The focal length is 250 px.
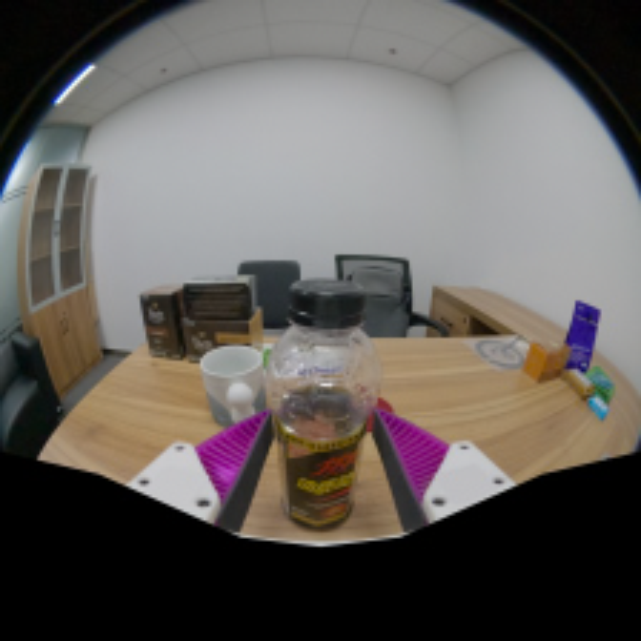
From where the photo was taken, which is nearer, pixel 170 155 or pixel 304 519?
pixel 304 519

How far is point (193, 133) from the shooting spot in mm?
1246

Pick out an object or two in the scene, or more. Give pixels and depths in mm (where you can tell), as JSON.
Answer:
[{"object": "white cup", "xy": [233, 379], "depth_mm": 283}, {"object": "purple box", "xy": [585, 330]}, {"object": "long wooden table", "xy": [130, 416], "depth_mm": 284}, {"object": "clear plastic bottle", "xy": [321, 402]}]

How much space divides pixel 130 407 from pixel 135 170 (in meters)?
2.03

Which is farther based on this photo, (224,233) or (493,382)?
(224,233)

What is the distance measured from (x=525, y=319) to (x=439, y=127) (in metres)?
1.57

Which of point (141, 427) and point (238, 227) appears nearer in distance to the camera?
point (141, 427)

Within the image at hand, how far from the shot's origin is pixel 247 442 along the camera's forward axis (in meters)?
0.11

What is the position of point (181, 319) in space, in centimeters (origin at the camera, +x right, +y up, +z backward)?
(-30.0, 0.0, -47.4)

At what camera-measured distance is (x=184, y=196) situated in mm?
1417

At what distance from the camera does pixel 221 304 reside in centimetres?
43.6

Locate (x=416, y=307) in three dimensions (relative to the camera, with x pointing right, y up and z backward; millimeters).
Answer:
(708, 87, -1788)

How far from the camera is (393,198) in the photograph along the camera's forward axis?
152.6cm

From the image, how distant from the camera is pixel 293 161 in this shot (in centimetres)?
141.1

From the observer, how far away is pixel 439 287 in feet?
4.32

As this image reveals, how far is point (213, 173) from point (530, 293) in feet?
7.00

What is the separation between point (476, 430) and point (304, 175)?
1637mm

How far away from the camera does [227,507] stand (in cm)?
6.3
